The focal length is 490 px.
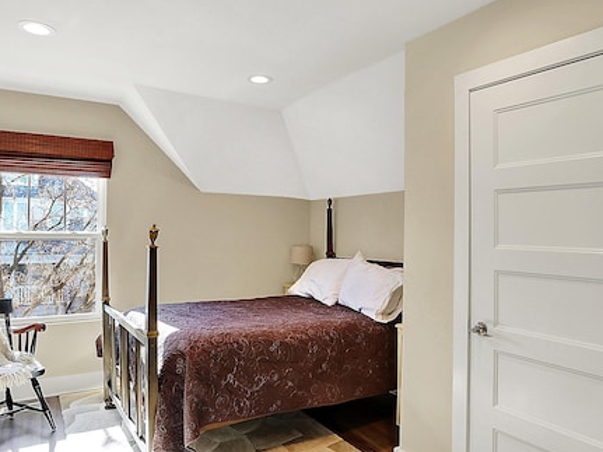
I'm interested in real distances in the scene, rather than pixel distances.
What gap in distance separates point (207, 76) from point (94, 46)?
2.42ft

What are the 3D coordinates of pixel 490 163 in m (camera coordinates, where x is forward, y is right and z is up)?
(2.17, 0.85, 0.28)

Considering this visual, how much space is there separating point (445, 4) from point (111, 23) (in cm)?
165

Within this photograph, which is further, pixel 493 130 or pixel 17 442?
pixel 17 442

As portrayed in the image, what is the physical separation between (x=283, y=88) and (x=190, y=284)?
6.58ft

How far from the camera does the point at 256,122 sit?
422cm

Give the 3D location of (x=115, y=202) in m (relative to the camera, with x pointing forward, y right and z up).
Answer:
(4.19, -1.56, 0.20)

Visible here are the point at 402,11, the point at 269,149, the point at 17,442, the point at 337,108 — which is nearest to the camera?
the point at 402,11

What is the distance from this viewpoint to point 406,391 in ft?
8.66

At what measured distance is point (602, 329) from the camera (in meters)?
1.76

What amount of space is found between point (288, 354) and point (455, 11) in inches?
81.2

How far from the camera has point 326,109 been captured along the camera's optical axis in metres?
3.79

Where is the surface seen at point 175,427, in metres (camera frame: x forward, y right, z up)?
(2.56, -0.65, -1.05)

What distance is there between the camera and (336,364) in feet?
10.1

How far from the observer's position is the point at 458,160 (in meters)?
2.32

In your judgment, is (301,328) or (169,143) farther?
(169,143)

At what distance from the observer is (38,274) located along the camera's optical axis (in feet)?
13.1

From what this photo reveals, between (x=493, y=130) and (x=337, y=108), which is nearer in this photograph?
(x=493, y=130)

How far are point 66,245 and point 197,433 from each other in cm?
225

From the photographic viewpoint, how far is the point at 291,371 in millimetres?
2946

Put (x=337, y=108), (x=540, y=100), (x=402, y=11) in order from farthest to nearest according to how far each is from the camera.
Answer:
(x=337, y=108) > (x=402, y=11) > (x=540, y=100)

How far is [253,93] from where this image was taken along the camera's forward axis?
3.75m

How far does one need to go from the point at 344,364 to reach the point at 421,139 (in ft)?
4.93
